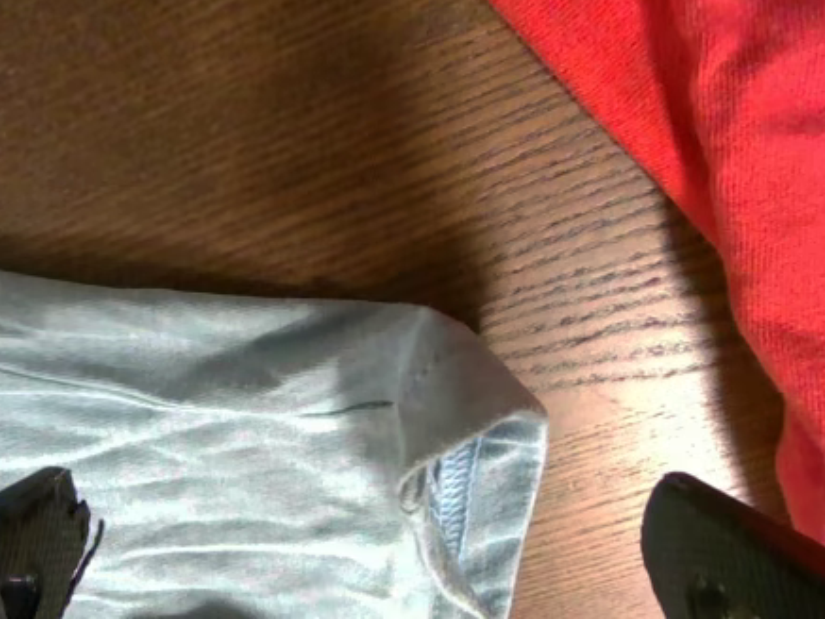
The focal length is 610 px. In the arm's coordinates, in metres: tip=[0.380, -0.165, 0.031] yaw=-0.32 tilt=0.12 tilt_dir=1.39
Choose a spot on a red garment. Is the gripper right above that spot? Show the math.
Red garment: pixel (786, 129)
Going straight down, the gripper lands at: (366, 384)
Error right in the picture ≈ 0.068 m
Error up in the picture ≈ 0.055 m
Picture right, in the arm's axes = (cos(yaw), sin(yaw)) = (cos(-0.32), sin(-0.32)) = (0.949, -0.315)
Picture up, in the arm's axes = (-sin(yaw), cos(yaw)) = (0.315, 0.949)
Move = error right · picture right + error up · picture up = 0.068 · (0.949, -0.315) + 0.055 · (0.315, 0.949) = (0.082, 0.031) m
New position = tip + move = (0.380, -0.165) + (0.082, 0.031) = (0.462, -0.134) m
Distance to move = √(0.082² + 0.031²) = 0.088 m
Lined up (within 0.02 m)? 0.088 ≥ 0.02, so no
